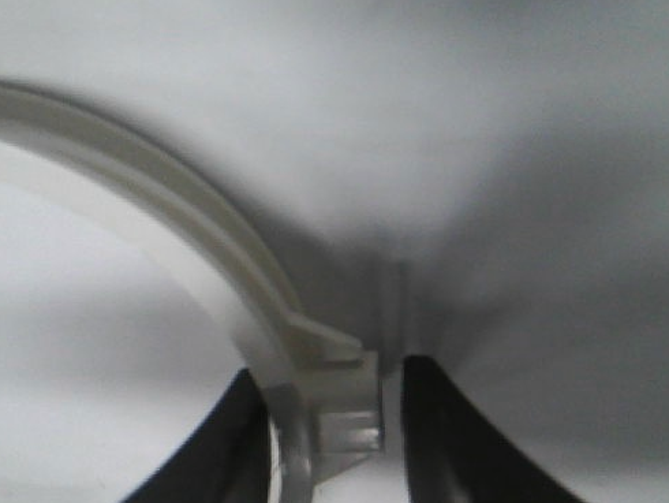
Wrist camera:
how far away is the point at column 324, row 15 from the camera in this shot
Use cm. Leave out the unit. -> 10.1
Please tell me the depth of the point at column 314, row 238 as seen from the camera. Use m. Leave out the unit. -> 0.117
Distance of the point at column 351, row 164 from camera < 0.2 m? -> Yes
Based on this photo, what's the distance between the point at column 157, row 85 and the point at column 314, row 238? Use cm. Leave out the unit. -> 3.6
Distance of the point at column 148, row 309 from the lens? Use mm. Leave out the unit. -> 126
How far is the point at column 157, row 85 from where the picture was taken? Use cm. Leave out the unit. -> 10.6
